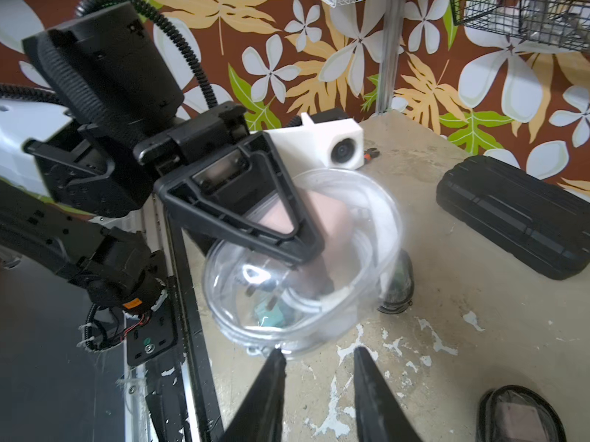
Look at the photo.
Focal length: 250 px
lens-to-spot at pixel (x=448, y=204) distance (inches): 19
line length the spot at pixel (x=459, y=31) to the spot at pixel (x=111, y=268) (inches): 31
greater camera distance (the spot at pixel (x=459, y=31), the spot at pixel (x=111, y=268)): spot at pixel (x=459, y=31)
